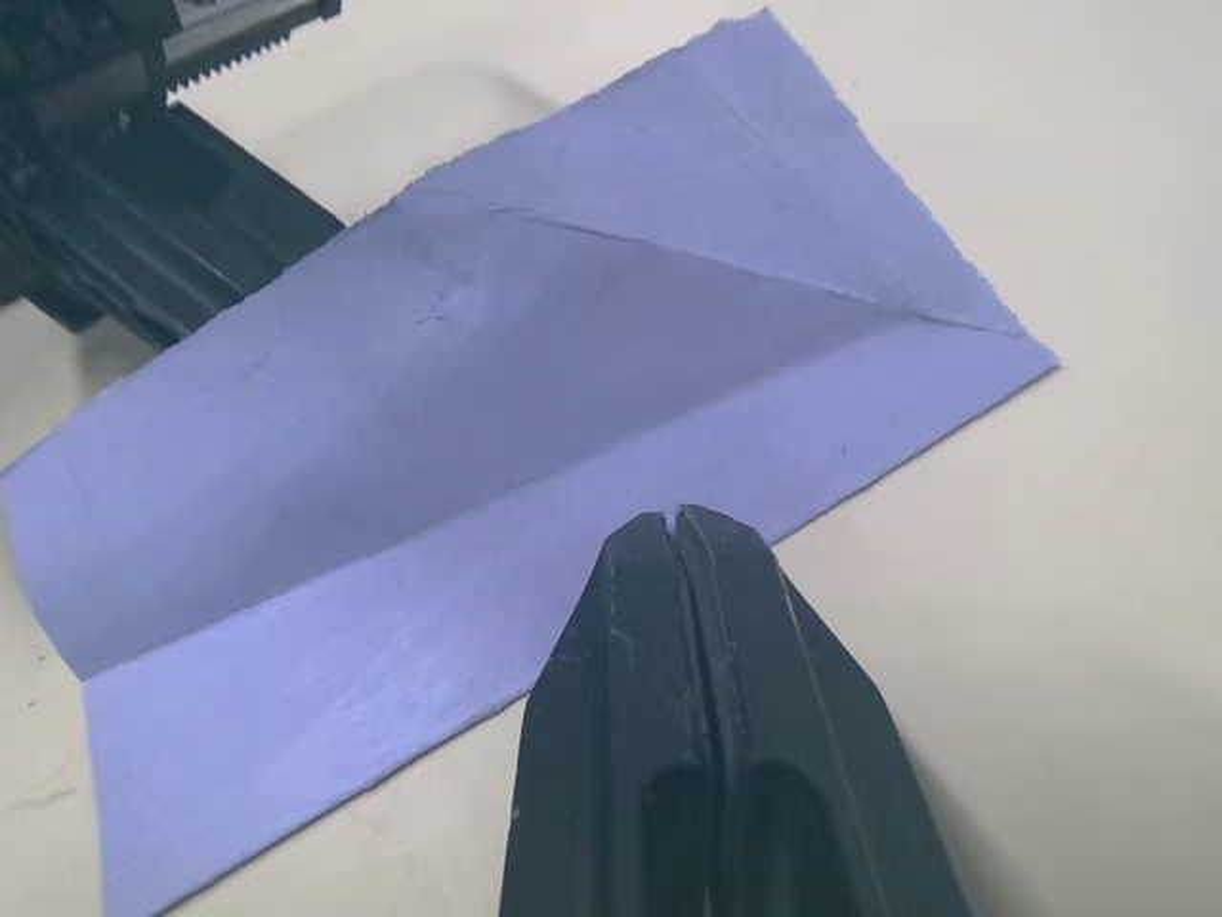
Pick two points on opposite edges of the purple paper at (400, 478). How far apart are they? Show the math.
Physical size ≈ 14.8 cm
Endpoints: (81, 673), (897, 177)
Size in pixels = √((897 − 81)² + (673 − 177)²) = 955 px
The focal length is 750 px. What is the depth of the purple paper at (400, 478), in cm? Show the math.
Distance = focal length × physical size / size in pixels = 750 × 14.8 / 955 = 11.6 cm
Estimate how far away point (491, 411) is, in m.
0.110
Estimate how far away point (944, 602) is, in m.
0.097
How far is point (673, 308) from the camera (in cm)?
11.0
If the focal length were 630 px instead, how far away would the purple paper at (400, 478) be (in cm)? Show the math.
Distance = focal length × physical size / size in pixels = 630 × 14.8 / 955 = 9.8 cm
